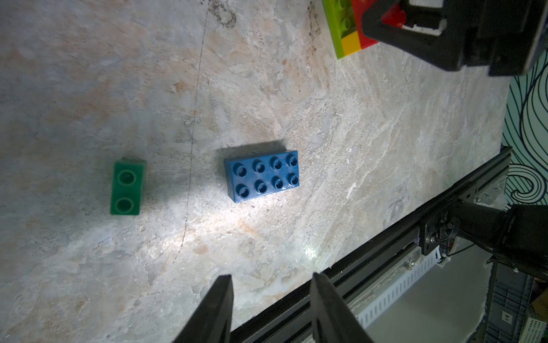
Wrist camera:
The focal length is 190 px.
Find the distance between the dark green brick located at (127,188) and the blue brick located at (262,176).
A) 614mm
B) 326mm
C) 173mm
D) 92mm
D)
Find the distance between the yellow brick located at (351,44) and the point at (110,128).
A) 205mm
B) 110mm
A)
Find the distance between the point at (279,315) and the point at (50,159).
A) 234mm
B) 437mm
A)
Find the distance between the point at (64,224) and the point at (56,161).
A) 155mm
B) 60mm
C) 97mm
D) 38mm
D)
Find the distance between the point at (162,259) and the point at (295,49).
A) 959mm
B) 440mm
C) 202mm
C)
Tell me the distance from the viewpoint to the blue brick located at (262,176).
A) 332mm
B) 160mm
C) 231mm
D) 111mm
B)
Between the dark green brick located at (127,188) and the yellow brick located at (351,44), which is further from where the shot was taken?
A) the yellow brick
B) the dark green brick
A)
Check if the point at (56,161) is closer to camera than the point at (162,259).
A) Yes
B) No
A)
